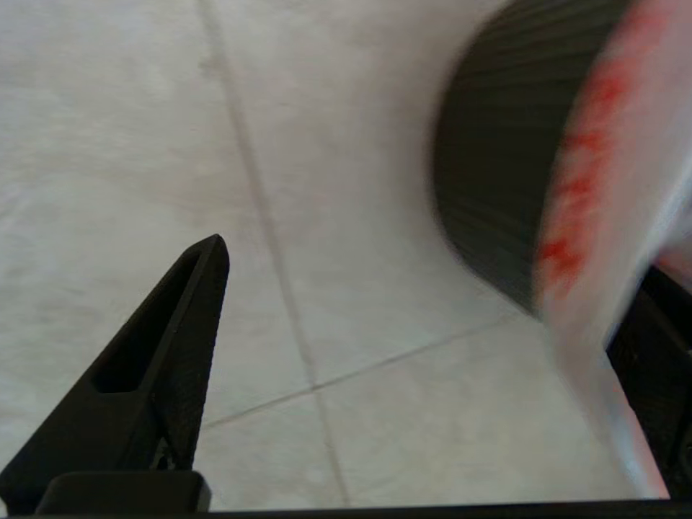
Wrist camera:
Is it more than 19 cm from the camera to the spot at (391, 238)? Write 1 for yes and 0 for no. 1
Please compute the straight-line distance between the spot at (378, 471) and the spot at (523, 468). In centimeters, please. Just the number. 15
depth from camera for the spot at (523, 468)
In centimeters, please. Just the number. 41
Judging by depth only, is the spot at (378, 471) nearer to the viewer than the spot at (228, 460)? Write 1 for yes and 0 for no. 0
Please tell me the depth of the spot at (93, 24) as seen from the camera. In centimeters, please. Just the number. 24
